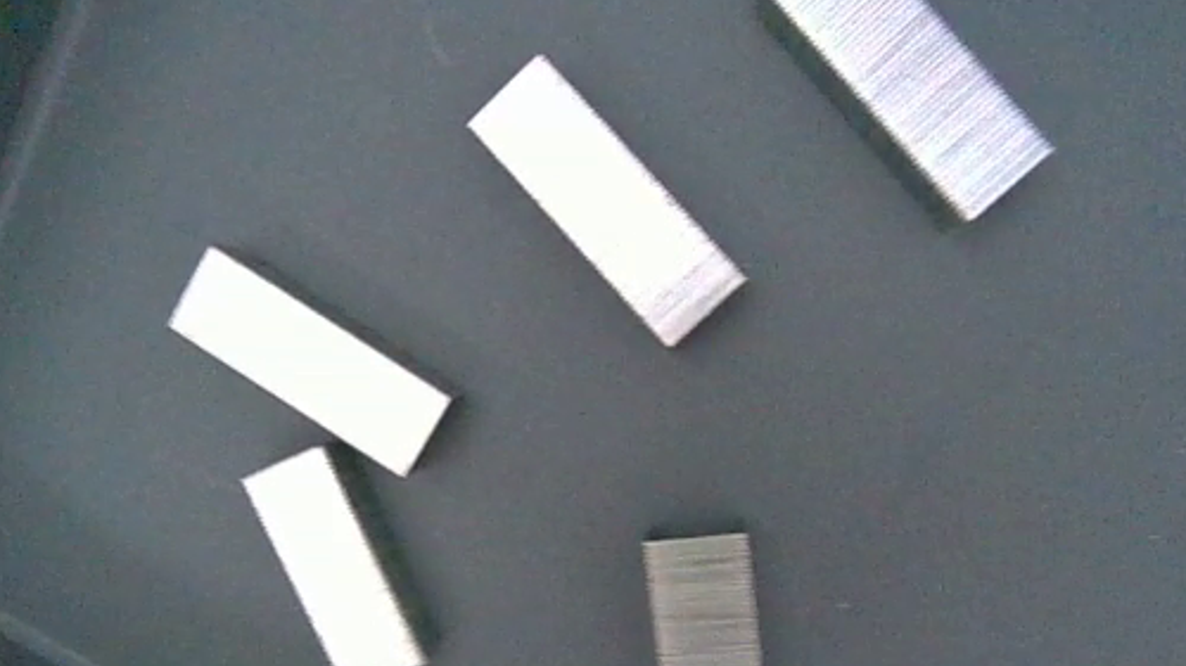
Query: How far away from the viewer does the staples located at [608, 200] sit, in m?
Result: 0.110 meters
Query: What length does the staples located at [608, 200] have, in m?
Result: 0.036 meters
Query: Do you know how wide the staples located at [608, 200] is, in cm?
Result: 1.2 centimeters
